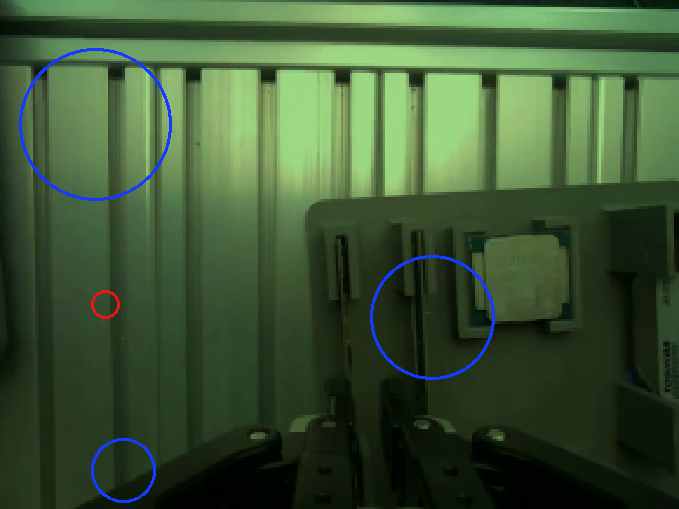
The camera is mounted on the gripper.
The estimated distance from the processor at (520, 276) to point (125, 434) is 22.5cm.
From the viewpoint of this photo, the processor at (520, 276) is 20.9cm away.
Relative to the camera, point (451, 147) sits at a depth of 22.8cm.
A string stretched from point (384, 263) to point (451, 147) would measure 7.4cm.
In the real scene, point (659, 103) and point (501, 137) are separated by 9.1cm, point to point.
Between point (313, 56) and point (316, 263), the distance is 11.1cm.
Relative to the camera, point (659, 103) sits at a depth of 23.2cm.
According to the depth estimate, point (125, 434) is 22.4cm from the camera.
